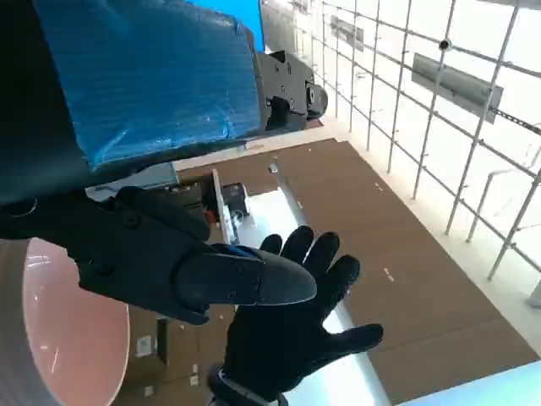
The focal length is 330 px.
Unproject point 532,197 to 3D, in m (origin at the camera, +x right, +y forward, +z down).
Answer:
(1.963, 2.444, -0.057)

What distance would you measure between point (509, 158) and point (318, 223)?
1581 millimetres

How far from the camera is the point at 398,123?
3.744 m

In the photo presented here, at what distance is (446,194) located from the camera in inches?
125.90

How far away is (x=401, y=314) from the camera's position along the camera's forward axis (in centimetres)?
223.6

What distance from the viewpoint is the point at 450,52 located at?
9.534 ft

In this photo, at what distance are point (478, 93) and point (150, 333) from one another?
10.214 ft

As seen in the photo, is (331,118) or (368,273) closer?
(368,273)

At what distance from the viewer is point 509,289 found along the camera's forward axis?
97.10 inches

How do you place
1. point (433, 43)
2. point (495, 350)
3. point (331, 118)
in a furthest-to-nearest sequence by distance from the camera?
point (331, 118) > point (433, 43) > point (495, 350)

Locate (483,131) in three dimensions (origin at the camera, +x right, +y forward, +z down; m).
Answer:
(1.790, 2.740, -0.614)

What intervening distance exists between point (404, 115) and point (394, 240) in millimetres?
1632

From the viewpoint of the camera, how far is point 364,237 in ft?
9.142

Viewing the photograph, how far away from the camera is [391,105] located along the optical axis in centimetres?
379.2

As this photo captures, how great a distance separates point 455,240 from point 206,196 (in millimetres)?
2230

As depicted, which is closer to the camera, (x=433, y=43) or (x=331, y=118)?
(x=433, y=43)

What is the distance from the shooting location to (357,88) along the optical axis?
437.2 cm

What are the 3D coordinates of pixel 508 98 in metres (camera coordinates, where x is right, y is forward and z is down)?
(1.813, 2.489, -0.809)

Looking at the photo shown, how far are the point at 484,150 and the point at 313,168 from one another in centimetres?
156.9

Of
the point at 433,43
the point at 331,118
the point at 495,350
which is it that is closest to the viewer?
the point at 495,350

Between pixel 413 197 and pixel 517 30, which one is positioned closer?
pixel 517 30

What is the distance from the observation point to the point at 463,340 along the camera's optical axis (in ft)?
6.818

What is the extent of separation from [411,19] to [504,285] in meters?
2.604
